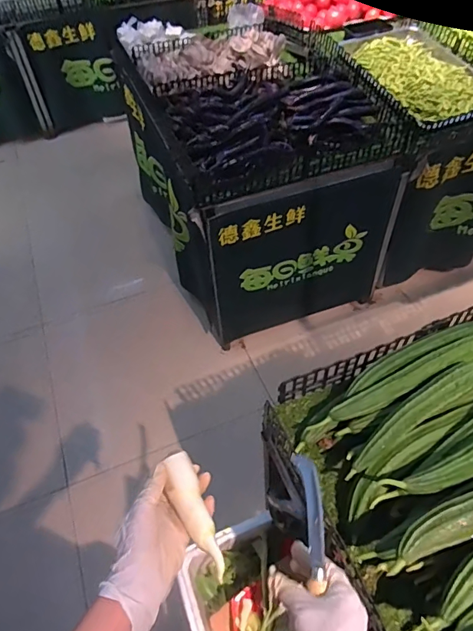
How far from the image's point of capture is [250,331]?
178.2 cm

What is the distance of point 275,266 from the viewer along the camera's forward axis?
1536 millimetres

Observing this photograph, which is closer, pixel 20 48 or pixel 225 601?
pixel 225 601

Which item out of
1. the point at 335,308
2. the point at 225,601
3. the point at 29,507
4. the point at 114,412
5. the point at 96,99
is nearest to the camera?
the point at 225,601

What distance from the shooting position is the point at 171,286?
1956 mm

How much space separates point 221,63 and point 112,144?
1338 millimetres

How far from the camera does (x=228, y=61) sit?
1515 mm

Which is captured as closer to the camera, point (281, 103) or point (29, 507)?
point (281, 103)

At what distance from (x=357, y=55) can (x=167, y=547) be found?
152.2 cm

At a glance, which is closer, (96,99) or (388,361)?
(388,361)

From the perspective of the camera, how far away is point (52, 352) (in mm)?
1877

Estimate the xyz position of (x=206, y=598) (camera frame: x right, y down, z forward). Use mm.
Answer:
(-78, 745, 1154)

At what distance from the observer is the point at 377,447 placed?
26.95 inches

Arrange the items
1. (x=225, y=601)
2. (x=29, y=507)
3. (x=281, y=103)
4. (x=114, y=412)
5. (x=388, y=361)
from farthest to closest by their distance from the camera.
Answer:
(x=114, y=412), (x=29, y=507), (x=281, y=103), (x=225, y=601), (x=388, y=361)

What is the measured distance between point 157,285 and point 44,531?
104.4 cm

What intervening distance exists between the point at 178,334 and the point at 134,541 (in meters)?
1.415

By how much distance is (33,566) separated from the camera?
4.511 ft

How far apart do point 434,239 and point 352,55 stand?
0.724m

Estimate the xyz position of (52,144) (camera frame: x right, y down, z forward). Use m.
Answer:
(-1.049, -0.972, 2.495)

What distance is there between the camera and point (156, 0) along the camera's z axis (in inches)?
84.02

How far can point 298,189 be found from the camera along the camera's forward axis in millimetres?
1304

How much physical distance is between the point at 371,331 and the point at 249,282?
0.598m

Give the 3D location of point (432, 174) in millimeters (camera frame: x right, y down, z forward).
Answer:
(627, -450, 1402)
